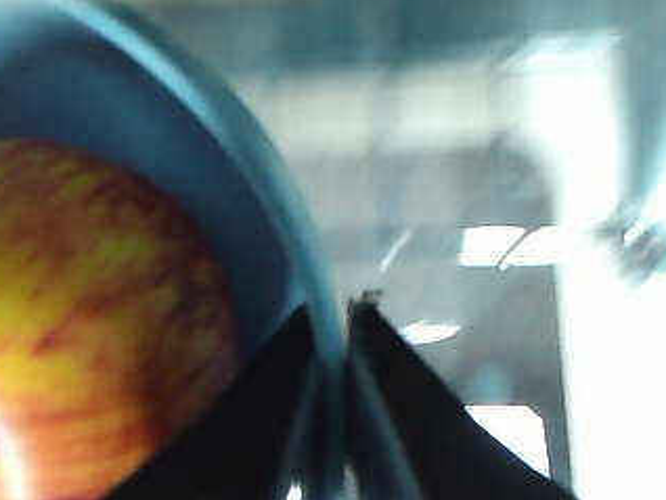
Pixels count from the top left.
<question>Distance, the bowl at (103, 88) to the surface at (38, 482)? Report lengths in mm. Number only.</question>
<answer>53</answer>
<question>Depth reading at the surface at (627, 492)? Report lengths in mm. Number only.</question>
<answer>258</answer>
<question>Need depth of the bowl at (103, 88) from the camera. Report lengths in mm. Number only.</question>
<answer>131</answer>
